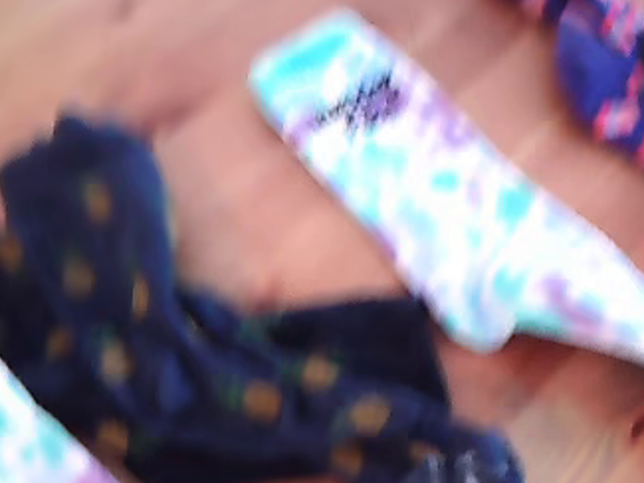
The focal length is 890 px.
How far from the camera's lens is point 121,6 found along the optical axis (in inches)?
20.93

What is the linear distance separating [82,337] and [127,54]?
0.637 ft

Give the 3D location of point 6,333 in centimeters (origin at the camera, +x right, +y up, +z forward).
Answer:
(-13.4, -4.0, 40.2)

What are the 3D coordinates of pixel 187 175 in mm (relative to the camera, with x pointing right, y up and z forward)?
(-67, 33, 462)

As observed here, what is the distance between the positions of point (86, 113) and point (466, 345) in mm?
237

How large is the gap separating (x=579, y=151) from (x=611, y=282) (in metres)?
0.102

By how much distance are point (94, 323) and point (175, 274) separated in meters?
0.038

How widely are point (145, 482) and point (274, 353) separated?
0.238ft

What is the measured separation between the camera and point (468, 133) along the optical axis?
1.504 ft

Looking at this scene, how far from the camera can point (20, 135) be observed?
48.3 cm

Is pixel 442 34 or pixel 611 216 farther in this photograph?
pixel 442 34

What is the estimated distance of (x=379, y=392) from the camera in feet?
1.119

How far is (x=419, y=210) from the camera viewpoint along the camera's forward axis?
0.427 meters

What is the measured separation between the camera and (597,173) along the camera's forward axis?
443mm

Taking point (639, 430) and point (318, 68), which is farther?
point (318, 68)

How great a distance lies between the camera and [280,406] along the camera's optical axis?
0.355 metres

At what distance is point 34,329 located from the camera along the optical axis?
39.7 centimetres

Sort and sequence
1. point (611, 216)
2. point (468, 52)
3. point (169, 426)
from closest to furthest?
point (169, 426), point (611, 216), point (468, 52)

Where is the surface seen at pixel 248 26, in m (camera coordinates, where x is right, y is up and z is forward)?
(-0.040, 0.120, 0.517)

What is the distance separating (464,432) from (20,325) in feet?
0.650

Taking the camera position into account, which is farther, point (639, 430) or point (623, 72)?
point (623, 72)

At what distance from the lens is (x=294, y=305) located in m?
0.406

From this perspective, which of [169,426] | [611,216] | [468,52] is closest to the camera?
[169,426]
